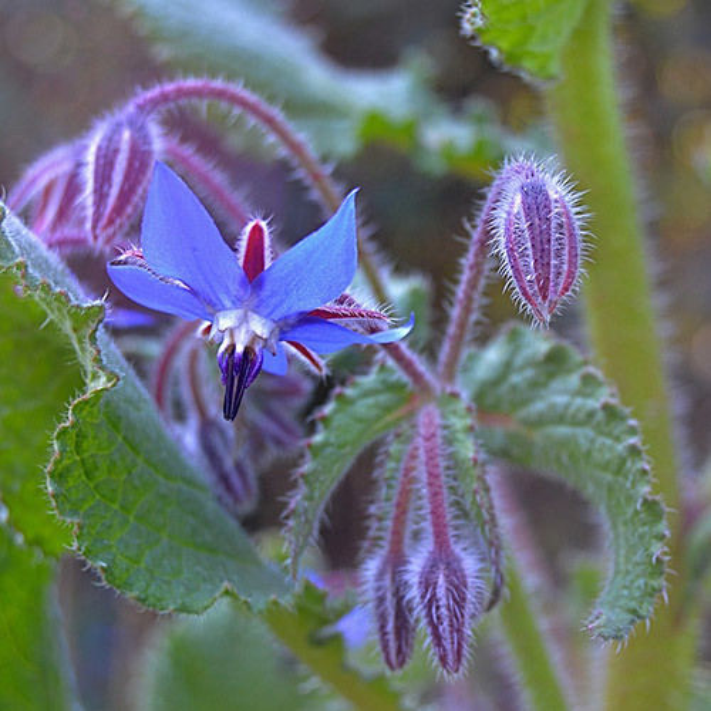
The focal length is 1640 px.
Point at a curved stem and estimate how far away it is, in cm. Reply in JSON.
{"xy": [273, 130], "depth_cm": 16.3}
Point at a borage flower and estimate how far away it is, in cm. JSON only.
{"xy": [248, 285], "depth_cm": 13.5}
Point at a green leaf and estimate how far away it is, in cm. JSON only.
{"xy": [576, 450], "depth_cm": 15.9}
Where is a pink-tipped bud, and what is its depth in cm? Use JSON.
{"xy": [536, 233], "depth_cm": 13.5}
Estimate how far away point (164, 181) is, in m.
0.126
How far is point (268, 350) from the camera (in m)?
0.135
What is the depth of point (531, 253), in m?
0.134
